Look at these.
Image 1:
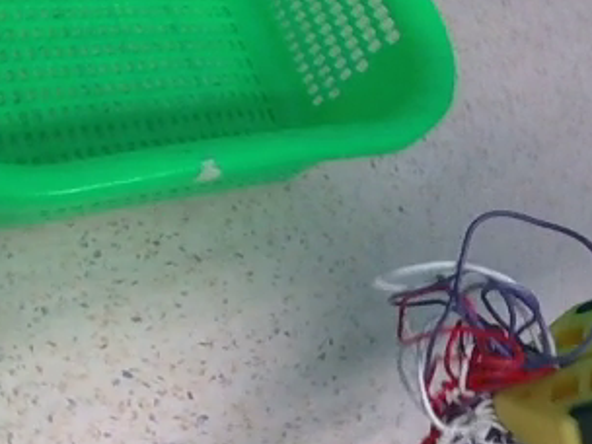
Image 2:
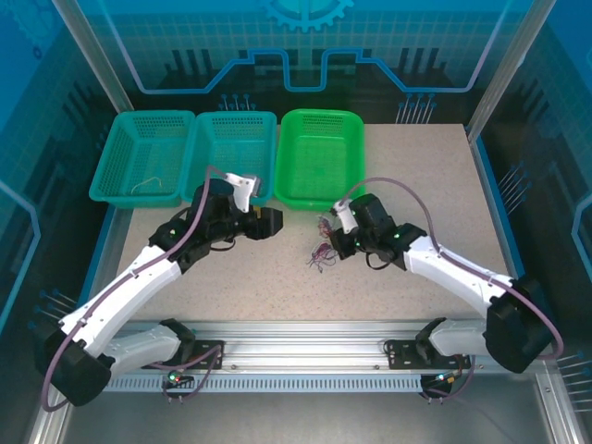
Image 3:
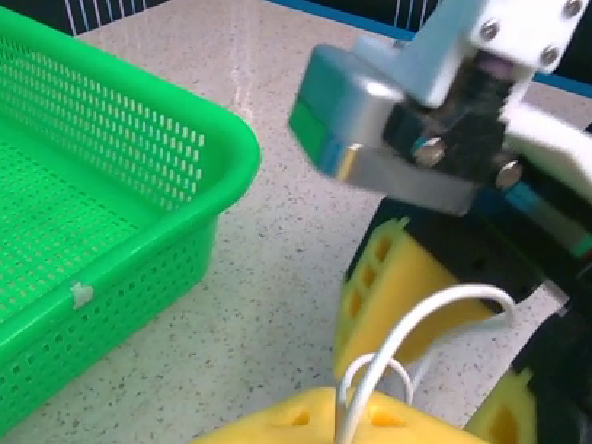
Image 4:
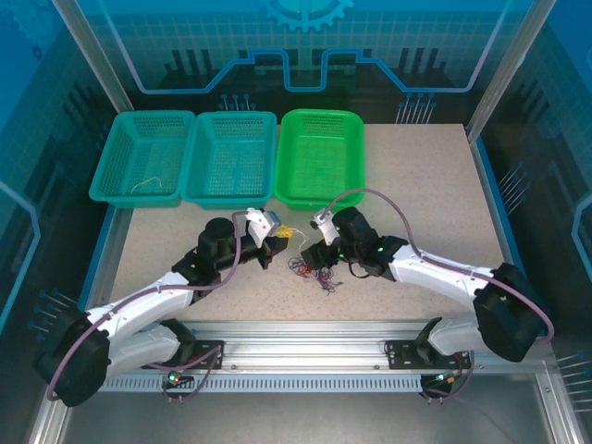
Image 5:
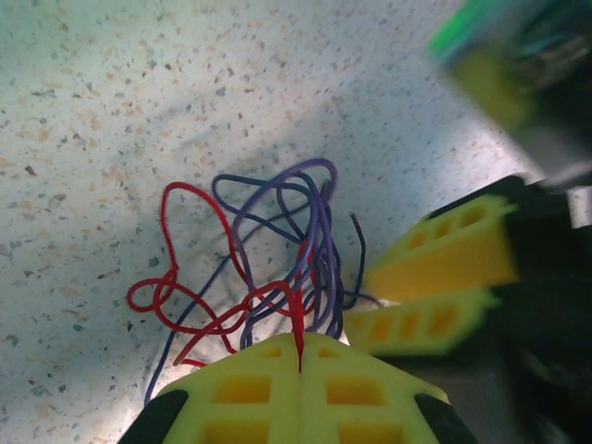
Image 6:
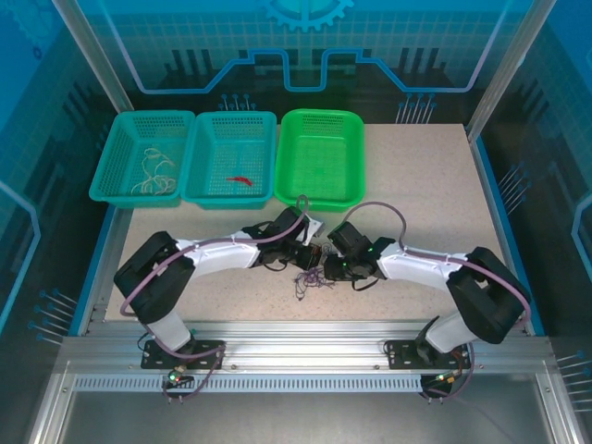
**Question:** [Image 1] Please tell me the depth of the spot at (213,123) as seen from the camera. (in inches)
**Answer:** approximately 16 inches

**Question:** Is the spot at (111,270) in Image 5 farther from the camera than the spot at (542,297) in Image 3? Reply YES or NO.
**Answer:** NO

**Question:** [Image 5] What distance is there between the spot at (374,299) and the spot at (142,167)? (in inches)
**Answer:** approximately 4 inches

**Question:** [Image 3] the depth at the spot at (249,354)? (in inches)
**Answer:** approximately 13 inches

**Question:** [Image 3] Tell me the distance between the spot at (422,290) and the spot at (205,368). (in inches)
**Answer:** approximately 7 inches

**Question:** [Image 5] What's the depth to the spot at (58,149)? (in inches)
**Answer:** approximately 5 inches

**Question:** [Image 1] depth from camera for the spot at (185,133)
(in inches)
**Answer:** approximately 16 inches

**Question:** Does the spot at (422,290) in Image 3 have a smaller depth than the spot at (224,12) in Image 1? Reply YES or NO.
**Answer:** YES

